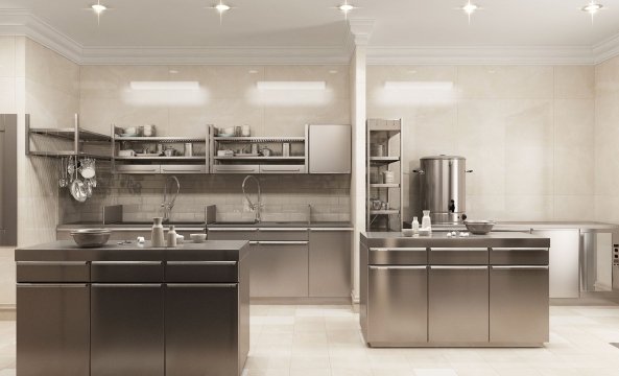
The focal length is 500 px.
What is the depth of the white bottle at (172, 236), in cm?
377.0
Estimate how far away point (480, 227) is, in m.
4.668
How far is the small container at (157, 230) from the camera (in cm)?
377.3
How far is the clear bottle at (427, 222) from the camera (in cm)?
467.6
